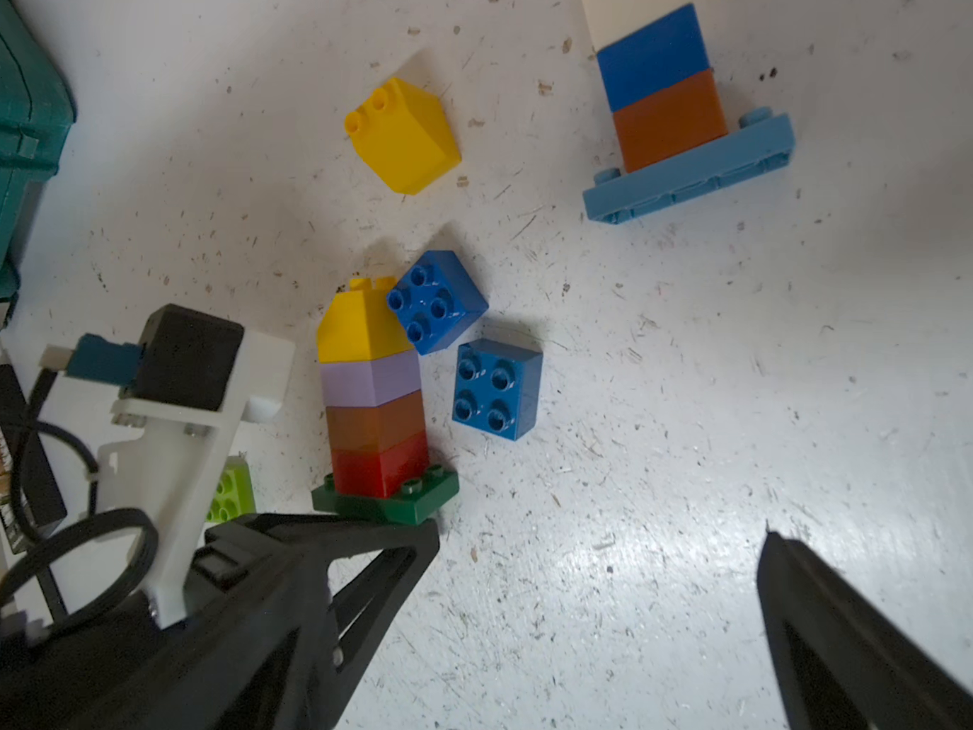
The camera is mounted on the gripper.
Verify: width of the loose yellow brick at 405,137 > 69 mm? (Y/N)
Answer: N
